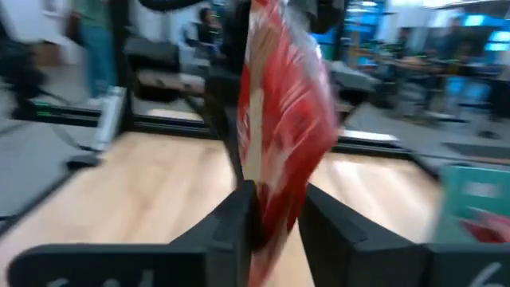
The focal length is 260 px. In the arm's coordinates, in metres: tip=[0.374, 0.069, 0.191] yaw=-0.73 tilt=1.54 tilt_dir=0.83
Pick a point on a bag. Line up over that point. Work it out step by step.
Bag: pixel (276, 198)
Going straight down, the gripper lands at: (278, 188)
Error right in the picture ~ -0.003 m
Error up in the picture ~ -0.020 m
Picture right, in the arm's axes = (cos(yaw), sin(yaw)) = (cos(-0.73), sin(-0.73)) = (0.745, -0.667)
Picture up, in the arm's axes = (-sin(yaw), cos(yaw)) = (0.667, 0.745)
Move = error right * picture right + error up * picture up = -0.003 * (0.745, -0.667) + (-0.020) * (0.667, 0.745) = (-0.016, -0.013) m
New position = tip + move = (0.374, 0.069) + (-0.016, -0.013) = (0.358, 0.056) m
Distance to move = sqrt((-0.016)**2 + (-0.013)**2) = 0.021 m
Lined up before moving (within 0.02 m)? 0.021 >= 0.02, so no
